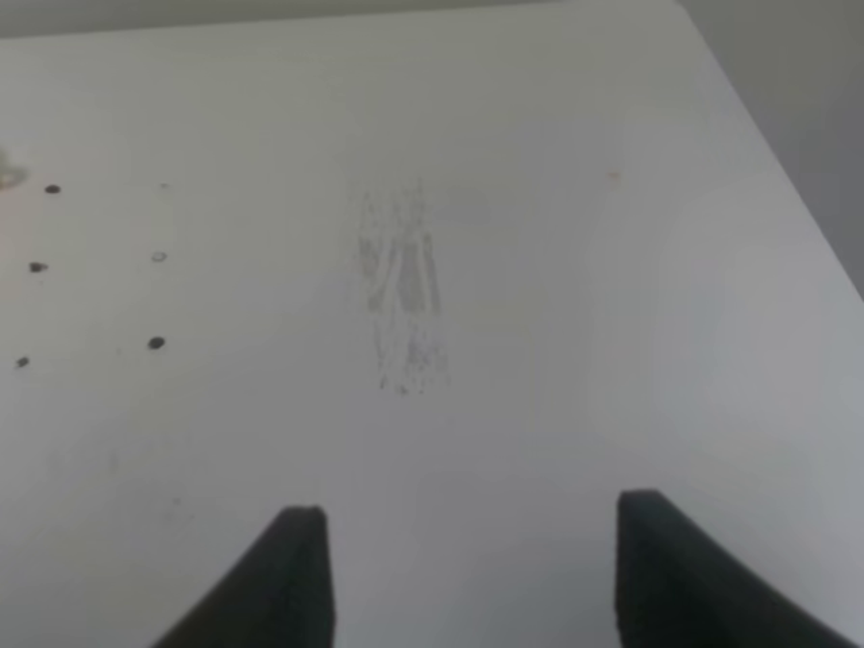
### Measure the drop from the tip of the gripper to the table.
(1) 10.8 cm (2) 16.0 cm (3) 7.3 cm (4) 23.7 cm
(4)

